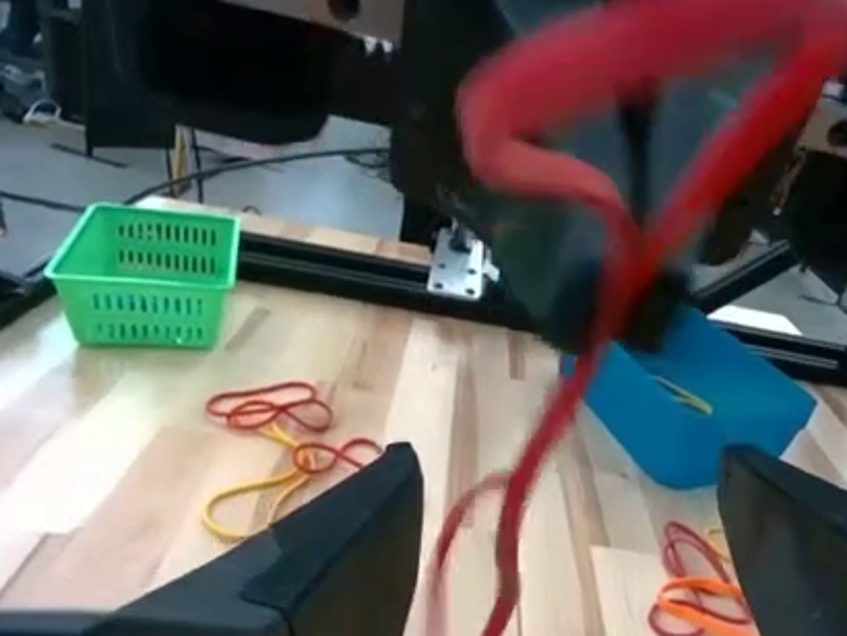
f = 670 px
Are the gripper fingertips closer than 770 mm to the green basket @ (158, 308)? yep
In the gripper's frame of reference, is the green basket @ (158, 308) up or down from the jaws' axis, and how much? down 70 mm
